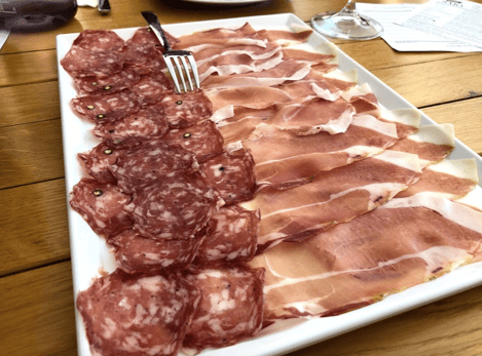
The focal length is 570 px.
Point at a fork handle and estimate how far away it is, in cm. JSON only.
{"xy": [156, 28], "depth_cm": 61.2}
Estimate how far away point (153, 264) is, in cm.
38.5
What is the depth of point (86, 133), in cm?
48.0
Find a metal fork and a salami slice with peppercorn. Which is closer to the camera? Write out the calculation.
Metal fork: at (175, 57), depth ≈ 55.7 cm
Salami slice with peppercorn: at (174, 207), depth ≈ 41.2 cm
Comparison: 41.2 < 55.7
Closer: salami slice with peppercorn
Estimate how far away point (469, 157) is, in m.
0.466
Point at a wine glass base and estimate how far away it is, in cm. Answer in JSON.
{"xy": [346, 26], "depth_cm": 69.8}
